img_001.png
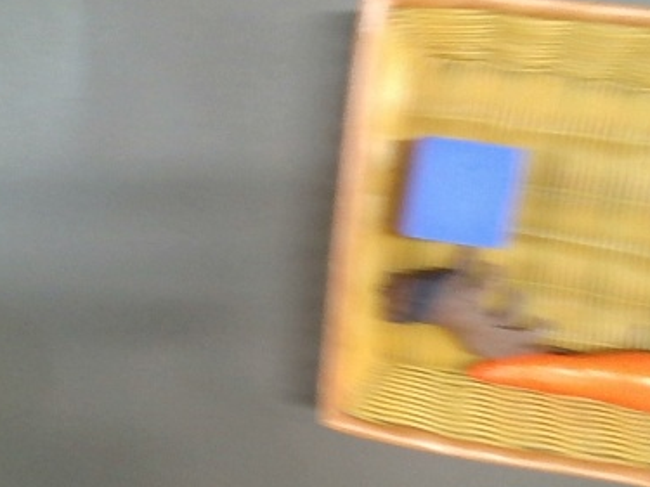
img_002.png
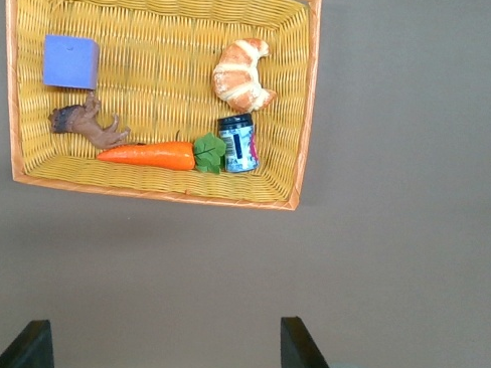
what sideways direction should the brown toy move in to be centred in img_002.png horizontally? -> right
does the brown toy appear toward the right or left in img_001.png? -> right
